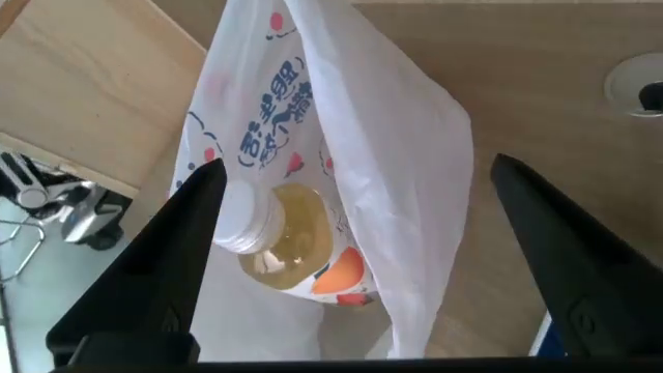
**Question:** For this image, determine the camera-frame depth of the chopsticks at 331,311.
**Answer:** I can't find the chopsticks in this picture.

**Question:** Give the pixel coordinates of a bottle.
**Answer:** 280,244

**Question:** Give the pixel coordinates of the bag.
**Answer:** 415,155

